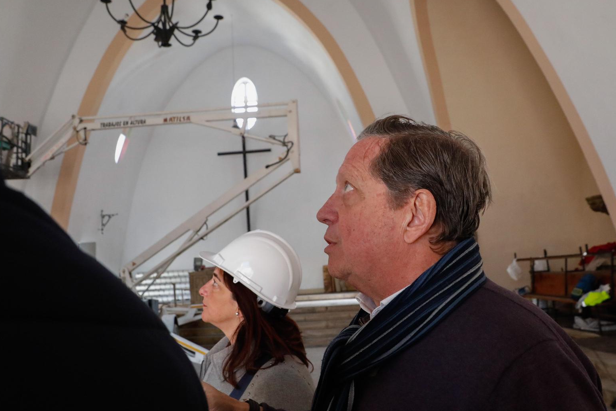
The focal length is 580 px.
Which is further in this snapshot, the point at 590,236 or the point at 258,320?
the point at 590,236

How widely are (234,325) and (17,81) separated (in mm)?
9452

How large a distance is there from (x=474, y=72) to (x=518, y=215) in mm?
2160

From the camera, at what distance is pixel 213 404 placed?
176 cm

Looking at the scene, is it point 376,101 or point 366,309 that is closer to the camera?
point 366,309

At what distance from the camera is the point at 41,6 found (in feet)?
32.9

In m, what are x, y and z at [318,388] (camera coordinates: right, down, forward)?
(0.03, 0.51, 1.59)

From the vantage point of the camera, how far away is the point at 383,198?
5.43ft

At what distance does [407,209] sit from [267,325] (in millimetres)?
1269

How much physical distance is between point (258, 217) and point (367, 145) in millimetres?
15744

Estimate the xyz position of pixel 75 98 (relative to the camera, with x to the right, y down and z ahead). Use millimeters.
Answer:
(-4327, -1984, 10828)

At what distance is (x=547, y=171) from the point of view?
823 centimetres

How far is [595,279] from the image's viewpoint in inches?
270

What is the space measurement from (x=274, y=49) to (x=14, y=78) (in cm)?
859

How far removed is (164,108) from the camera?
57.9 feet

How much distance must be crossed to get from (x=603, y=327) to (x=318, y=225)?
10310 mm

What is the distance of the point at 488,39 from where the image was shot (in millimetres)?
7605

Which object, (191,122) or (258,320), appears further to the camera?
(191,122)

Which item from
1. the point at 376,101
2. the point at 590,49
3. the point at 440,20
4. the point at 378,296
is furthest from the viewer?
the point at 376,101

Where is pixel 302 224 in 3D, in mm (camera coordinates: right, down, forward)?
(-168, 565, 17146)

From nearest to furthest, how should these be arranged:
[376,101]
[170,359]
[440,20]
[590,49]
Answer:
[170,359] < [590,49] < [440,20] < [376,101]

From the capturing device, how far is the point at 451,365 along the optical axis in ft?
4.31

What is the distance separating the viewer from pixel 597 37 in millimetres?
4269
